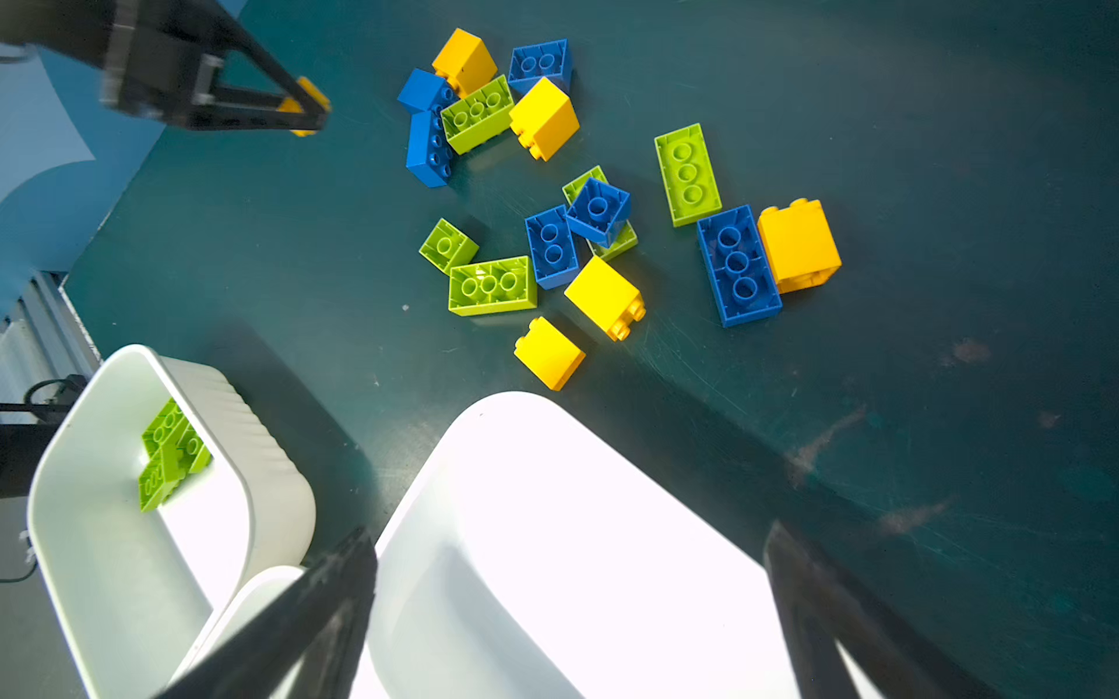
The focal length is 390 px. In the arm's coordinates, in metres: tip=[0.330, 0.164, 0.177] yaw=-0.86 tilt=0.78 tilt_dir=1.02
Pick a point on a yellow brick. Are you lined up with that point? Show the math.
Yellow brick: at (600, 289)
Spot straight below the gripper: (635, 481)
Offset right in the image ≈ -0.013 m
Offset up in the image ≈ 0.110 m
Image right, in the arm's axes = (cos(yaw), sin(yaw)) = (cos(-0.86), sin(-0.86)) = (0.652, -0.758)
Image up, in the arm's axes = (-sin(yaw), cos(yaw)) = (0.758, 0.652)
Move = offset right × image right + offset up × image up = -0.013 × (0.652, -0.758) + 0.110 × (0.758, 0.652) = (0.075, 0.082) m
Target = tip + move = (0.330, 0.164) + (0.075, 0.082) = (0.405, 0.246) m
Length of the move = √(0.075² + 0.082²) = 0.111 m
Lined up (within 0.02 m)? 0.111 ≥ 0.02, so no
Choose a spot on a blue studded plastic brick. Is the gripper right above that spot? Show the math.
Blue studded plastic brick: at (549, 236)
Spot straight below the gripper: (635, 481)
Offset right in the image ≈ -0.052 m
Offset up in the image ≈ 0.158 m
Image right, in the arm's axes = (cos(yaw), sin(yaw)) = (cos(-0.86), sin(-0.86)) = (0.652, -0.758)
Image up, in the arm's axes = (-sin(yaw), cos(yaw)) = (0.758, 0.652)
Move = offset right × image right + offset up × image up = -0.052 × (0.652, -0.758) + 0.158 × (0.758, 0.652) = (0.086, 0.142) m
Target = tip + move = (0.330, 0.164) + (0.086, 0.142) = (0.416, 0.306) m
Length of the move = √(0.086² + 0.142²) = 0.166 m
Lined up (within 0.02 m)? 0.166 ≥ 0.02, so no
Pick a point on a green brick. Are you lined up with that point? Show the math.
Green brick: at (682, 147)
Spot straight below the gripper: (635, 481)
Offset right in the image ≈ 0.045 m
Offset up in the image ≈ 0.210 m
Image right, in the arm's axes = (cos(yaw), sin(yaw)) = (cos(-0.86), sin(-0.86)) = (0.652, -0.758)
Image up, in the arm's axes = (-sin(yaw), cos(yaw)) = (0.758, 0.652)
Move = offset right × image right + offset up × image up = 0.045 × (0.652, -0.758) + 0.210 × (0.758, 0.652) = (0.189, 0.103) m
Target = tip + move = (0.330, 0.164) + (0.189, 0.103) = (0.519, 0.267) m
Length of the move = √(0.189² + 0.103²) = 0.215 m
Lined up (within 0.02 m)? 0.215 ≥ 0.02, so no
